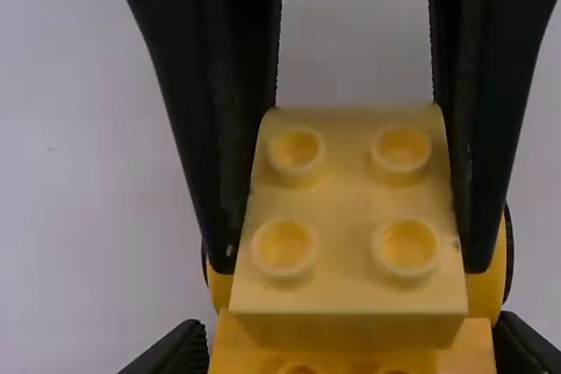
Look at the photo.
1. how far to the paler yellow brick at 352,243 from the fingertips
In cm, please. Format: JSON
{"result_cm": 3.3}
